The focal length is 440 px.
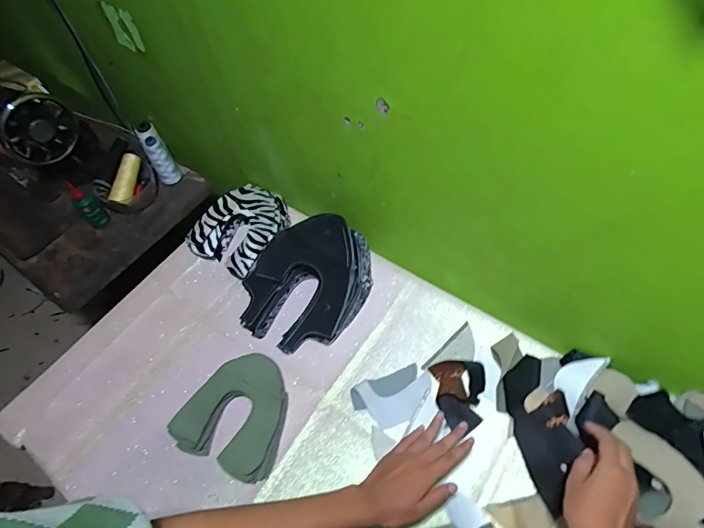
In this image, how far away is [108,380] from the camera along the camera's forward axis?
2.470ft

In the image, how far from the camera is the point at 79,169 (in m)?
1.002

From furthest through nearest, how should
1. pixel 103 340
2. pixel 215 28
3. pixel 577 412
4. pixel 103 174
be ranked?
pixel 103 174, pixel 103 340, pixel 215 28, pixel 577 412

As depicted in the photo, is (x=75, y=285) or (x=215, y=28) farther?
(x=75, y=285)

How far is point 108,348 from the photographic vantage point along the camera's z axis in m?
0.782

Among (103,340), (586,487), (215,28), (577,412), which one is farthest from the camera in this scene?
(103,340)

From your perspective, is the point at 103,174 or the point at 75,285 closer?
the point at 75,285

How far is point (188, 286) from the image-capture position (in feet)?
2.794

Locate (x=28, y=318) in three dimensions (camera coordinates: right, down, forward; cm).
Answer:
(-132.3, 22.1, 179.3)

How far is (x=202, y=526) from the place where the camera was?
1.338 feet

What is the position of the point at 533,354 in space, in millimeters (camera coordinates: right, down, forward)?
(284, 142, 687)

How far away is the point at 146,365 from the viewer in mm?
764

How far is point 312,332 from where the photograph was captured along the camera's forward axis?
2.429ft

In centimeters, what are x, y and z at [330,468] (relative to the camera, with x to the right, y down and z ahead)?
(-3.2, 30.1, 64.5)

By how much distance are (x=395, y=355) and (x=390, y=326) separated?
5.6 centimetres

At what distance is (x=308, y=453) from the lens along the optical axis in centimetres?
65.9

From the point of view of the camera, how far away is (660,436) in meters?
0.583

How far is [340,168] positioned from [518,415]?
18.11 inches

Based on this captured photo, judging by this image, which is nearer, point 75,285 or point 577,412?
point 577,412

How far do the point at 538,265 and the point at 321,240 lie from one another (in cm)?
35.4

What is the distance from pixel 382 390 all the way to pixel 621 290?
14.36 inches

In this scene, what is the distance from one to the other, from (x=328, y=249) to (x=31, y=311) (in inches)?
65.38

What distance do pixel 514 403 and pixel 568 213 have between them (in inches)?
11.49
